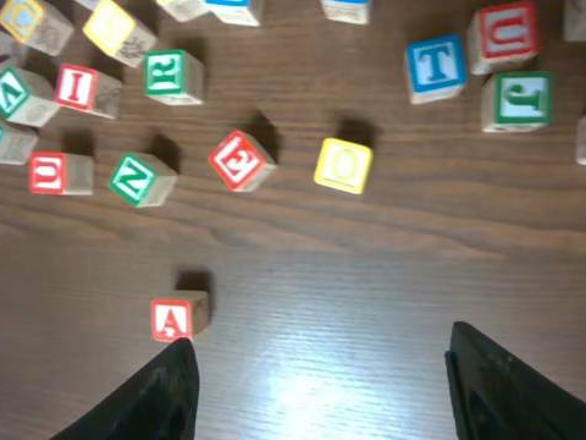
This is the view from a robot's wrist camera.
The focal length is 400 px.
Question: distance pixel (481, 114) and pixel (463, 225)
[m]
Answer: about 0.075 meters

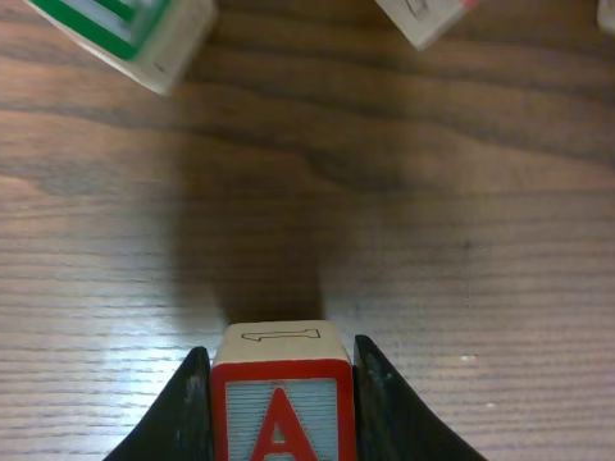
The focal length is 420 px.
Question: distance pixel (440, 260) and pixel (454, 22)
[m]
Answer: about 0.070 meters

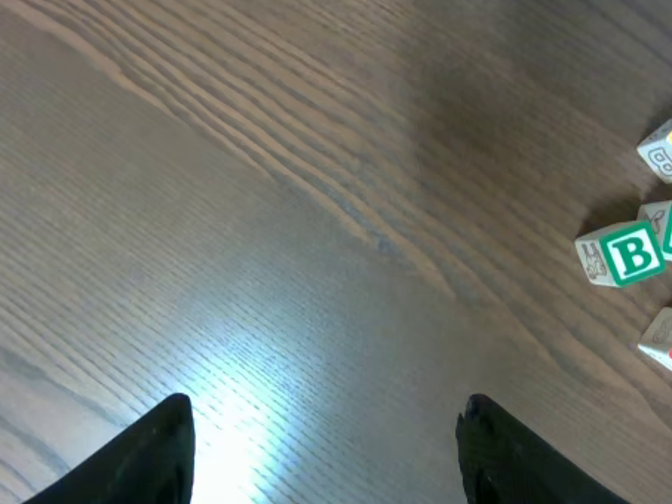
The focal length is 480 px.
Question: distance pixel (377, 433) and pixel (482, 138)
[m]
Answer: about 0.198 meters

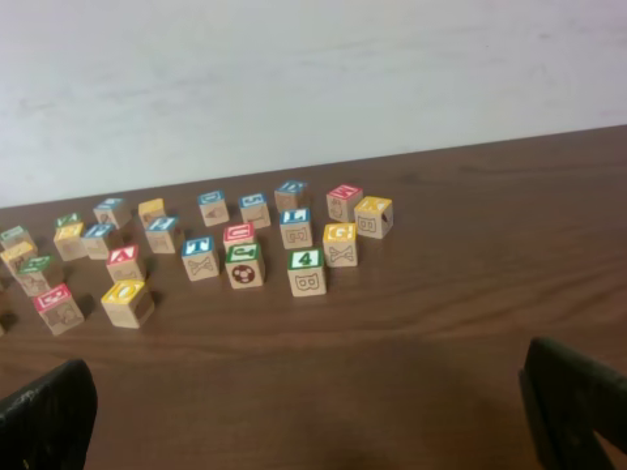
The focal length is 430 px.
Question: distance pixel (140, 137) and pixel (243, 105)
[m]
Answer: about 0.159 meters

